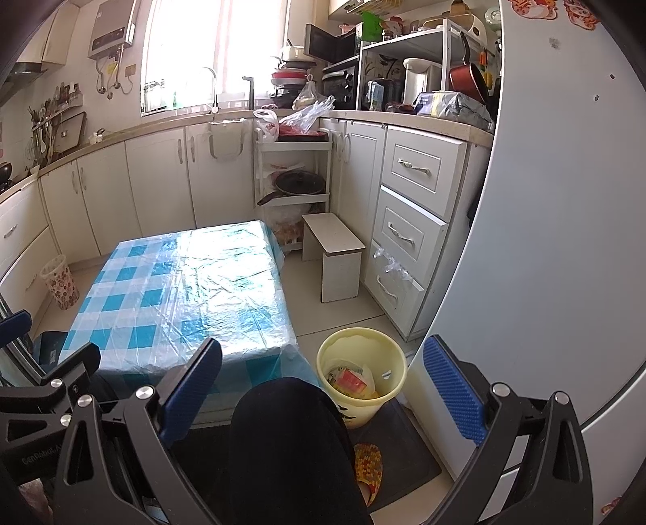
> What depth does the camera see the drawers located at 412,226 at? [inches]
Around 27.7in.
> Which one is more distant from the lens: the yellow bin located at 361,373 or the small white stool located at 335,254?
The small white stool.
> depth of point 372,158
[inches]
Around 32.9in.
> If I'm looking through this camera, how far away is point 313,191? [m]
Around 1.231m.
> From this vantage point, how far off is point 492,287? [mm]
Around 340mm.
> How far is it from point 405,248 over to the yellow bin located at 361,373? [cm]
Around 40.5cm.
